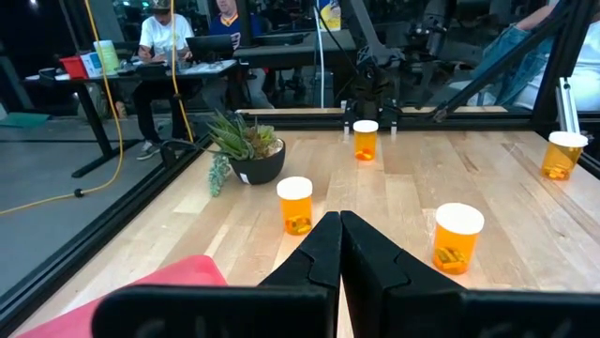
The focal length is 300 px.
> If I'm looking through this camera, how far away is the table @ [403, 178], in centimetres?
Around 50.8 centimetres.
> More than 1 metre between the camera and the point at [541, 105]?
Nope.
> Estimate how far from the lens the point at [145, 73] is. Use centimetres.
191.5 centimetres, roughly.
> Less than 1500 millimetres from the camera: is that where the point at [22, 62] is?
Nope.
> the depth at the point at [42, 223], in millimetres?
Roughly 1837 millimetres.
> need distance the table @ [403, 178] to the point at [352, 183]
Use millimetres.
Around 86 millimetres, point to point.
